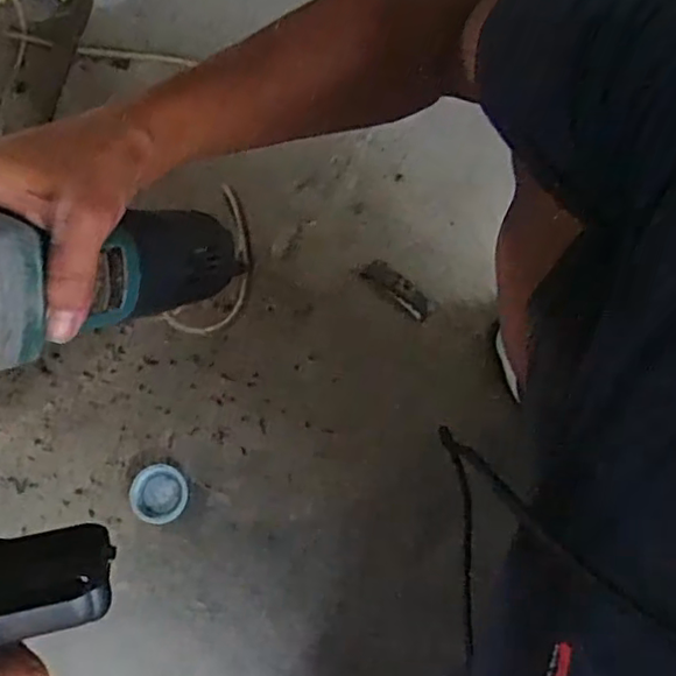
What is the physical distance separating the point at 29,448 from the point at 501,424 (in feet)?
1.758

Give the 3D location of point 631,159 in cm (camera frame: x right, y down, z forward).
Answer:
(15.8, -9.6, 37.9)

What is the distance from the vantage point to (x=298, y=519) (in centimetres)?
77.7

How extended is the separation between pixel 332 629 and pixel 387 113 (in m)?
0.535

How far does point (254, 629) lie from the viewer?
74.1 cm

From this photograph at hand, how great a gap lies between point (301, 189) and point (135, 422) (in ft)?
1.108

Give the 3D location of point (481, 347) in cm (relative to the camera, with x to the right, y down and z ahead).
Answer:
(16.2, 1.1, 79.1)

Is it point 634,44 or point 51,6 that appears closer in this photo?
point 634,44

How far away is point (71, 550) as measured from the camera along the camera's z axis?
32.6 cm

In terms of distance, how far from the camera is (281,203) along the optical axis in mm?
852

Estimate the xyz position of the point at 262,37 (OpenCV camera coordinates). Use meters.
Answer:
(-0.043, -0.172, 0.403)

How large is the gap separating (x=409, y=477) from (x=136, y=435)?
312 millimetres

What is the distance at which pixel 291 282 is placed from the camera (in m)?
0.831

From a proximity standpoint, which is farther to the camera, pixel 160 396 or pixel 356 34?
pixel 160 396

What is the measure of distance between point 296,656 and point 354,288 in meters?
0.406

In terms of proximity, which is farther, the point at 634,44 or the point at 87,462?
the point at 87,462

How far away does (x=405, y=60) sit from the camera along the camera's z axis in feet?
1.402

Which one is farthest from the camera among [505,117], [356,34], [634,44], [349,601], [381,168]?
[381,168]

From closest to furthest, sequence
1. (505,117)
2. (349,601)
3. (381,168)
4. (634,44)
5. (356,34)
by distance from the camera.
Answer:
(634,44) → (505,117) → (356,34) → (349,601) → (381,168)

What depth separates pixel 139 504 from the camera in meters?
0.778

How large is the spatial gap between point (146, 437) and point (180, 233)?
1.386 ft

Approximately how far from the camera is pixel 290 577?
0.758m

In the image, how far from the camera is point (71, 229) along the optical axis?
1.063 ft
